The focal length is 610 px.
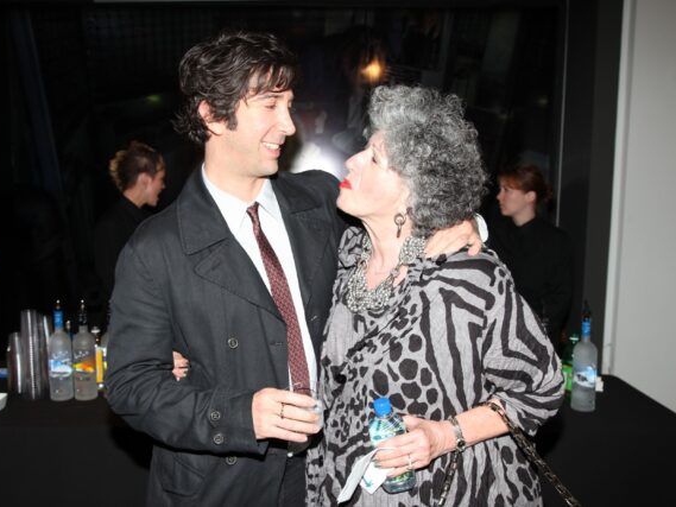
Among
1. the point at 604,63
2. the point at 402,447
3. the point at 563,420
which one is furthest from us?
the point at 604,63

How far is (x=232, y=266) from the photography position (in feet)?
5.27

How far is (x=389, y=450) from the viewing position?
54.0 inches

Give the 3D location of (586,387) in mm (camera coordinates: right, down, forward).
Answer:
(1062, 575, 2630)

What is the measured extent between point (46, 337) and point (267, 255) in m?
1.53

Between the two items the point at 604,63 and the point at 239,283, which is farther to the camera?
the point at 604,63

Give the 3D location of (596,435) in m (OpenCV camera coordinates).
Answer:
(1.07, 0.75, 2.54)

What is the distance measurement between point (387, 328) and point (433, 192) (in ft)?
1.23

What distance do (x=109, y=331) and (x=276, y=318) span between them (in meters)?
0.42

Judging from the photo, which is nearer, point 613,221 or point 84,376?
point 84,376

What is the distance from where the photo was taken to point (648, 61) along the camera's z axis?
3.67 meters

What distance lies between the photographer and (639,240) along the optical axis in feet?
12.4

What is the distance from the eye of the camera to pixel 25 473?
8.17ft

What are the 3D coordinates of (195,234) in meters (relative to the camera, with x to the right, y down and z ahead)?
(-0.38, -0.05, 1.60)

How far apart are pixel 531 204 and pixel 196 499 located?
9.50 feet

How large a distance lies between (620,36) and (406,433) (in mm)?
3271

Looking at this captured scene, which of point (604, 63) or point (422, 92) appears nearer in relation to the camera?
point (422, 92)

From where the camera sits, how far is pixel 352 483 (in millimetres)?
1367

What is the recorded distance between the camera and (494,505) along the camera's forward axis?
154cm

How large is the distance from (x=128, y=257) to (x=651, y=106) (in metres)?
3.35

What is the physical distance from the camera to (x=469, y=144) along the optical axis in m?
1.63

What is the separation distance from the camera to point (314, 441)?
170 cm

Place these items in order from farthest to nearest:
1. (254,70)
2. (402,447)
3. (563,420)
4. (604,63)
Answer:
1. (604,63)
2. (563,420)
3. (254,70)
4. (402,447)
